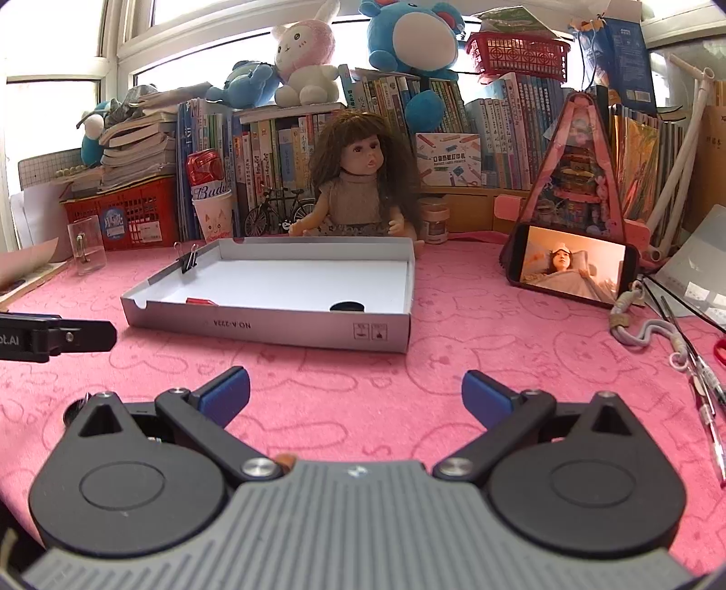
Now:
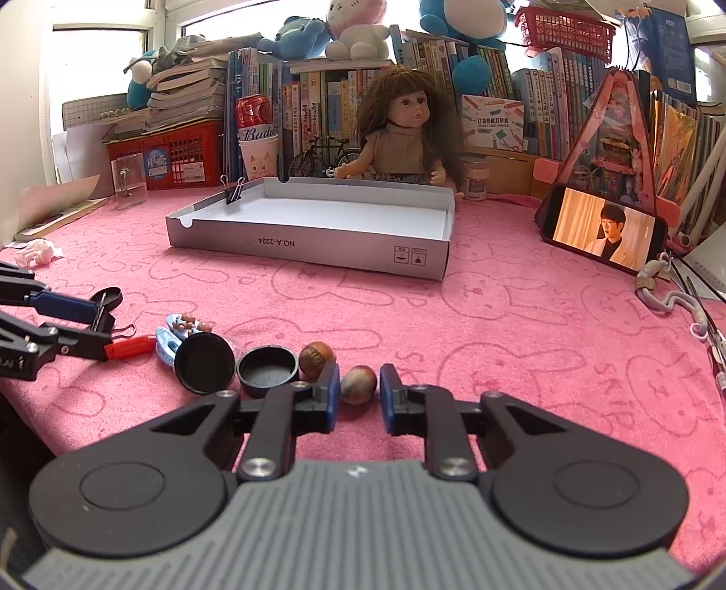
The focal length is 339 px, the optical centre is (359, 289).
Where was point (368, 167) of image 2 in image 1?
[324, 219]
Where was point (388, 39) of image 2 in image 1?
[338, 79]
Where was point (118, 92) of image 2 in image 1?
[73, 147]
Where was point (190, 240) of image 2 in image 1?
[147, 321]
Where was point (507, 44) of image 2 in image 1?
[459, 74]
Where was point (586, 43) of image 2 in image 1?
[540, 64]
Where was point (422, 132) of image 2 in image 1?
[376, 178]
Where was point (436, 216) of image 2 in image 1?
[396, 270]
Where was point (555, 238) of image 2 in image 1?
[522, 280]
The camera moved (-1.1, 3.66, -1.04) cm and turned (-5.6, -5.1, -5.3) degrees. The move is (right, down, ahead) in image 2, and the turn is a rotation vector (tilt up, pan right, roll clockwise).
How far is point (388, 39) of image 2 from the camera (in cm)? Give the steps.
In image 1: (338, 79)
Lens distortion: too large to triangulate
Depth by eye ≈ 55.8 cm
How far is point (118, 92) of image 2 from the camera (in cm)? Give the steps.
In image 1: (73, 147)
Lens distortion: too large to triangulate
Depth by eye ≈ 66.2 cm
